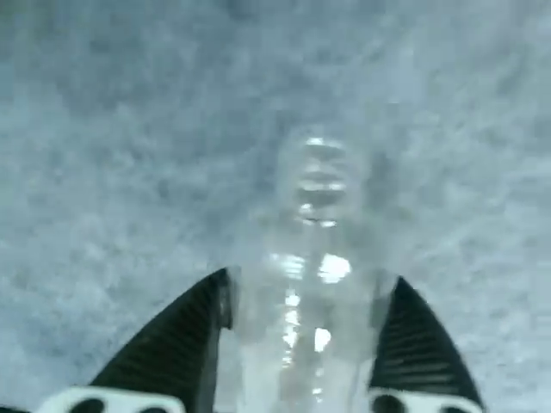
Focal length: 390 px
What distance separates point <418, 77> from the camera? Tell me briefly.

Along the camera's viewing axis, point <418, 77> is 88 mm out.

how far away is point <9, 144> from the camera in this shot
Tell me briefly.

Looking through the camera, point <9, 144> is about 116 mm away.

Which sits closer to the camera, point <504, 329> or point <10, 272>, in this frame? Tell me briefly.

For point <504, 329> versus point <10, 272>, closer to the camera is point <504, 329>.

